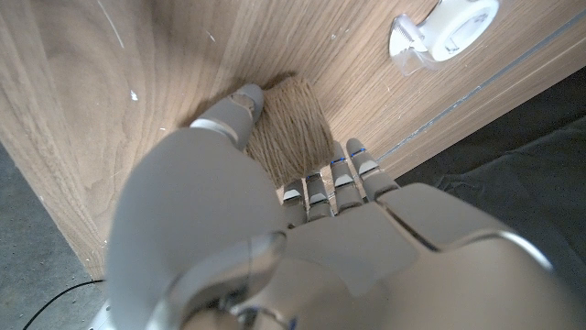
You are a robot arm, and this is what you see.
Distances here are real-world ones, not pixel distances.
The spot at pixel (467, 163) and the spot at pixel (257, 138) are 61 cm apart.
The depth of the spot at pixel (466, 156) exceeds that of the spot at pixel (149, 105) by 37 cm.
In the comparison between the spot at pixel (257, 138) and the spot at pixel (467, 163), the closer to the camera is the spot at pixel (257, 138).
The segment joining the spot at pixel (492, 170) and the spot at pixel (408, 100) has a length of 40 cm.
